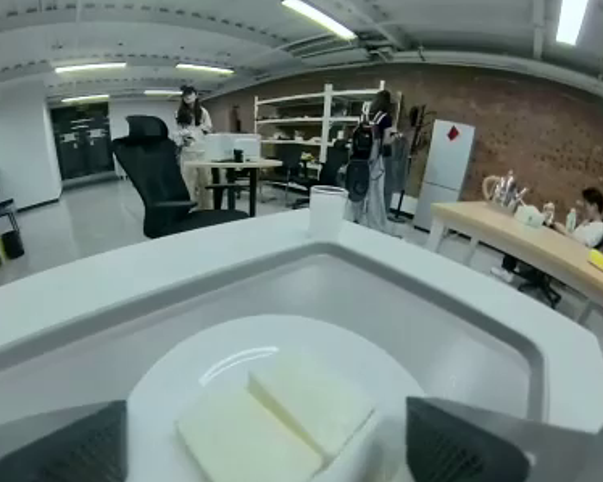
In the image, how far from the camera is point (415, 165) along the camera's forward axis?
136.30 inches

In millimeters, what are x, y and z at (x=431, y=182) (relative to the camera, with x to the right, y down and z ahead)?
(1643, -771, 2986)

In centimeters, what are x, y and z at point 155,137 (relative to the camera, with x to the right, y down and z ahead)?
(-83.3, -64.1, 126.7)

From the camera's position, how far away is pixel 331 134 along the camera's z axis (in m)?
3.865

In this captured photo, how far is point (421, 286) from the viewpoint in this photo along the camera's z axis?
0.703 feet

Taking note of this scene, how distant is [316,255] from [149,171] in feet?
4.338

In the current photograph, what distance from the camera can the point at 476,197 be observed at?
309.8cm

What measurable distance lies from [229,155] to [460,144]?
2.601 m

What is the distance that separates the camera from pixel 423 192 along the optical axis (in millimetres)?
3080

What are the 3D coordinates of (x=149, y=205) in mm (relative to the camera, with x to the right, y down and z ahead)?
(-776, -209, 1126)

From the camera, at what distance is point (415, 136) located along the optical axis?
312.2 cm

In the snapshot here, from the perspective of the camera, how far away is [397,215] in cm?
354.4

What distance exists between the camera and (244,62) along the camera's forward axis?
4.426 metres

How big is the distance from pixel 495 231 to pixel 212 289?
0.926m

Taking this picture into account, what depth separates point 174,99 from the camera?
5.254 meters
